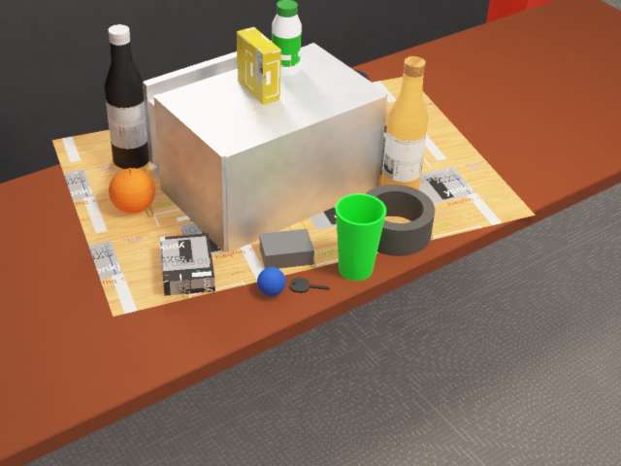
**From where this photo was taken, how far away is the bottle near (125, 104)?
a. 1.48 m b. 2.53 m c. 4.34 m**
a

**What's the camera depth reading for the surface at (148, 148)?
a. 0.67 m b. 0.44 m c. 1.54 m d. 1.01 m**
c

**Report the point-to-point distance between the bottle near (125, 104) and the surface at (371, 212).
a. 0.18 m b. 0.27 m c. 0.65 m d. 0.42 m**
d

**depth of the box near (187, 264)
a. 1.34 m b. 0.85 m**
a

**Work out which of the surface at (341, 145) and the surface at (462, 343) is closer to the camera.
a. the surface at (462, 343) b. the surface at (341, 145)**
b

**Between the surface at (261, 129) and the box near (187, 264), what's the distance?
a. 0.10 m b. 0.21 m**
b

**How far from the camera would you say the surface at (371, 212) is?
a. 2.01 m b. 1.35 m**
b

**Range to the surface at (261, 129)?
a. 4.36 m b. 1.35 m c. 2.43 m**
b

